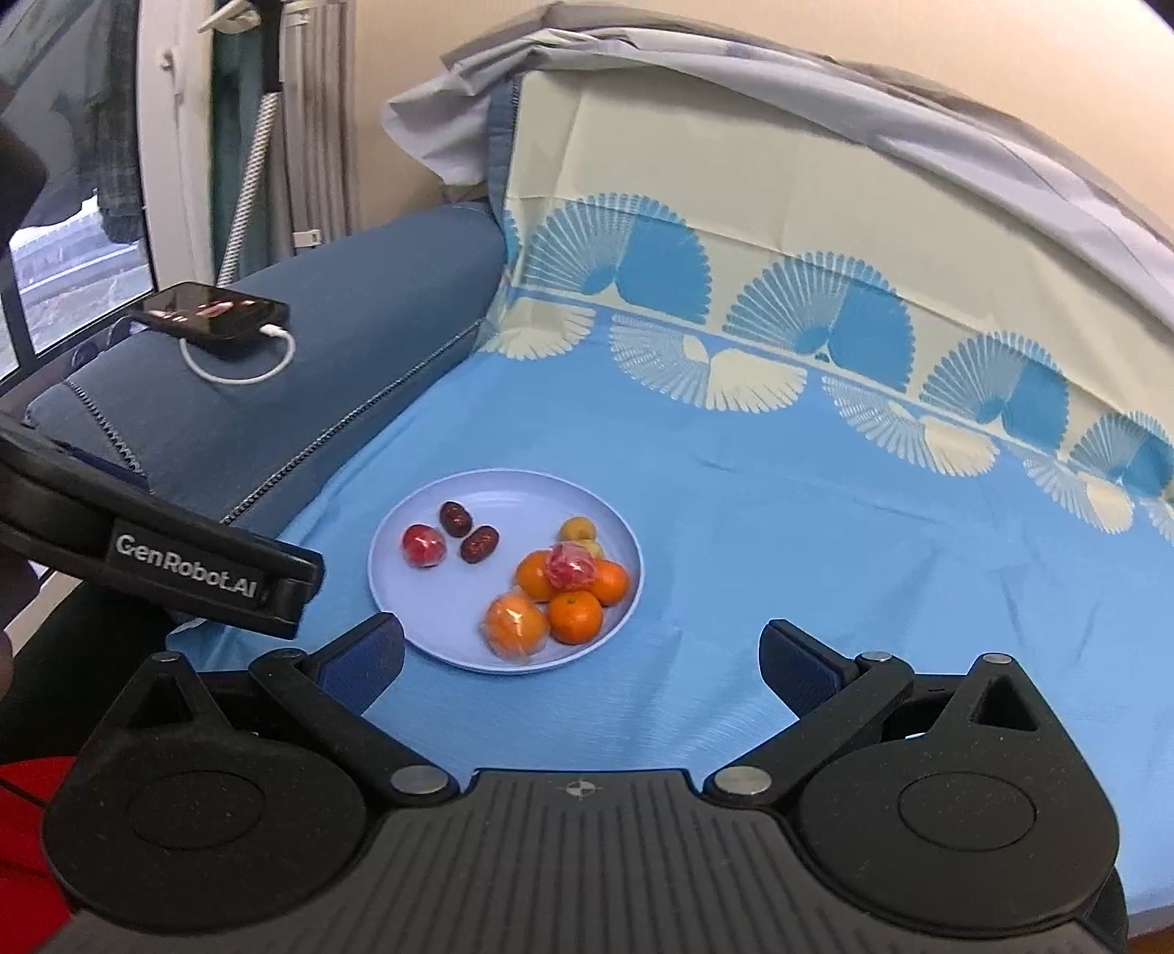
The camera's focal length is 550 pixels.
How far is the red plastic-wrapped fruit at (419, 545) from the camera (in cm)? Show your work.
Physical size: about 3.4 cm
Opposite edges: (401, 545), (446, 545)
Apparent size = 446 - 401 = 45 px
Distance = focal length * physical size / apparent size = 550 * 3.4 / 45 = 41.6 cm
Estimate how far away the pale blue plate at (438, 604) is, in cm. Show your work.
Physical size: about 19.9 cm
Opposite edges: (369, 554), (640, 588)
Apparent size = sqrt((640 - 369)^2 + (588 - 554)^2) = 273 px
Distance = focal length * physical size / apparent size = 550 * 19.9 / 273 = 40.1 cm
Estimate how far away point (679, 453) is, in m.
0.560
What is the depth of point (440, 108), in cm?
66.6
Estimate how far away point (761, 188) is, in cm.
62.7
